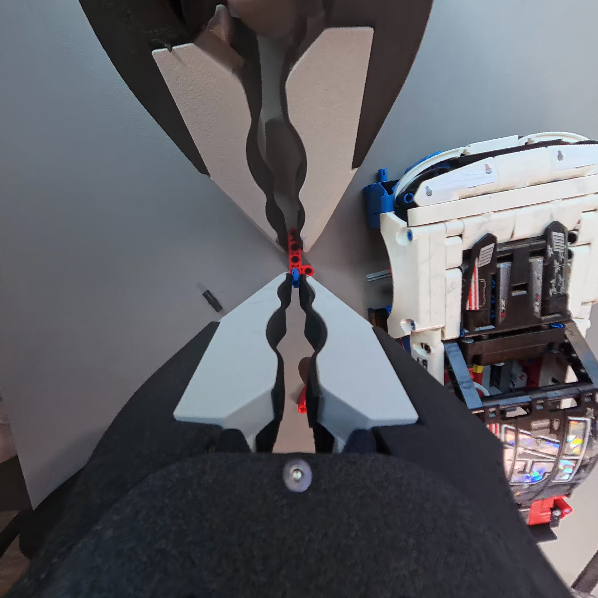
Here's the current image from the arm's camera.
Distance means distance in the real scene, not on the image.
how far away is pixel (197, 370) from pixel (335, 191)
0.090 meters.
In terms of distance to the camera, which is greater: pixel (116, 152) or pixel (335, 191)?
Pixel (116, 152).
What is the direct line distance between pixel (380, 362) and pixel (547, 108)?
0.187 meters.
